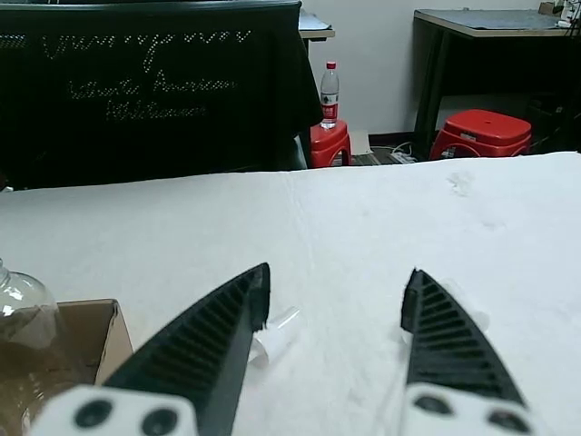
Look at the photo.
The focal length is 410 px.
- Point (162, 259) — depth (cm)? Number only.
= 35.3
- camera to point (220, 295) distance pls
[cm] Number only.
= 11.8
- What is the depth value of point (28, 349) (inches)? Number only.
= 7.7
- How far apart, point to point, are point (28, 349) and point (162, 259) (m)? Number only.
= 0.160
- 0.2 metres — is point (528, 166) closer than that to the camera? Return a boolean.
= false
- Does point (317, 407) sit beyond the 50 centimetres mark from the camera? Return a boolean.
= false
